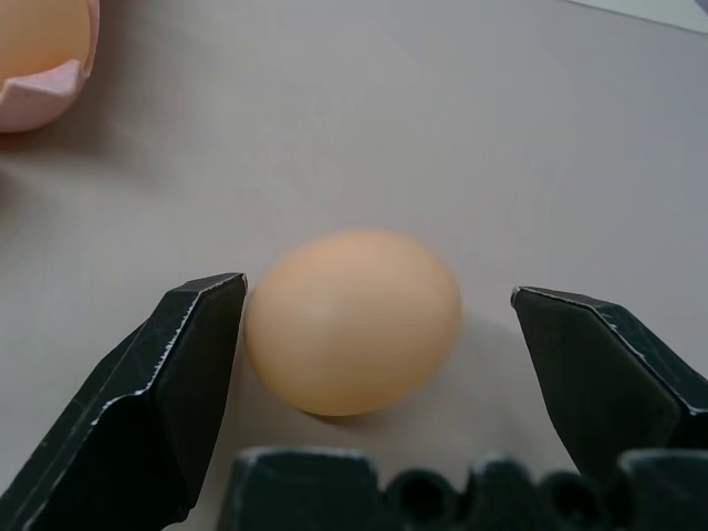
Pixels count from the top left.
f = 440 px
- the spot at pixel (173, 337) distance from viewpoint: 6.4 centimeters
- true distance the spot at pixel (33, 299) to the spot at pixel (121, 145): 5.5 centimeters
- lens-to-spot at pixel (33, 299) distance: 10.4 centimeters
- depth at the spot at pixel (593, 353): 7.1 centimeters
- further back: the spot at pixel (211, 445) or the spot at pixel (108, 169): The spot at pixel (108, 169)
- the spot at pixel (593, 353) to the spot at pixel (108, 169) straight line: 13.3 centimeters
